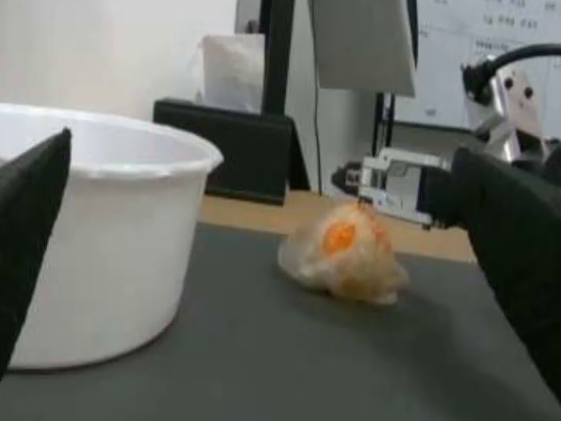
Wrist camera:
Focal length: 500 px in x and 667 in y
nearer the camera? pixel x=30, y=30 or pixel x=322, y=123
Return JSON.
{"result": "pixel x=30, y=30"}
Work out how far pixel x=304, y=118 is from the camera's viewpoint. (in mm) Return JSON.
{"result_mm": 2948}
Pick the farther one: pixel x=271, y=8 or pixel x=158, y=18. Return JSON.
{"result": "pixel x=271, y=8"}
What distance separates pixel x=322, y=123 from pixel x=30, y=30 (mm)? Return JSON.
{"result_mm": 2310}
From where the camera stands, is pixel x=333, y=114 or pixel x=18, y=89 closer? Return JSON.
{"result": "pixel x=18, y=89"}
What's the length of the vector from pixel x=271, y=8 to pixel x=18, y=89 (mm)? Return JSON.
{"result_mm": 477}
